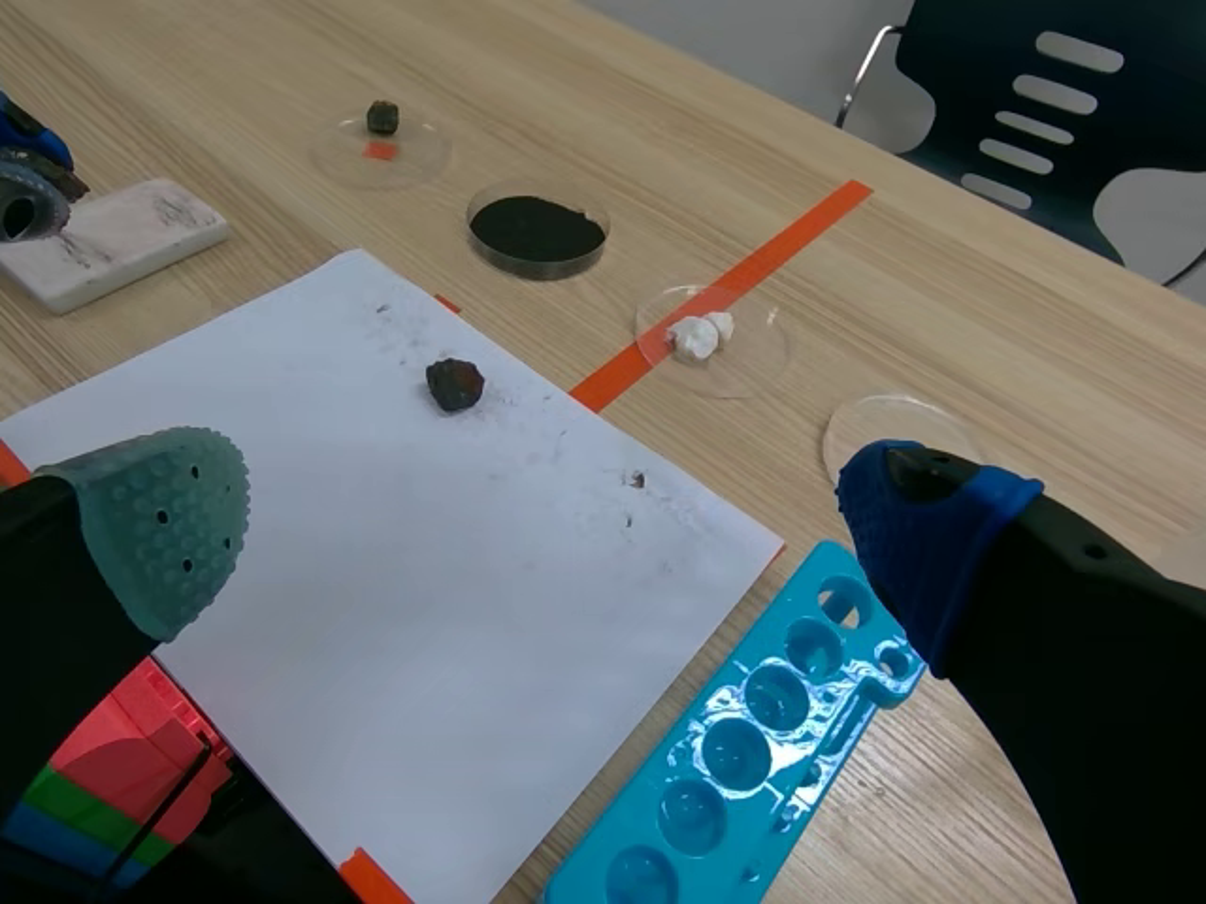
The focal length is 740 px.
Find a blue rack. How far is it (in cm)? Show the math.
Location: (754, 737)
Endpoints: (682, 716), (809, 817)
Span in pixels = √((809 - 682)² + (817 - 716)²) = 162 px
Physical span ≈ 5.5 cm
Depth = focal length × physical span / span in pixels = 740 × 5.5 / 162 = 25.1 cm
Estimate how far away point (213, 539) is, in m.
0.102
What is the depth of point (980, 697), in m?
0.090
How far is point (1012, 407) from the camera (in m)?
0.420
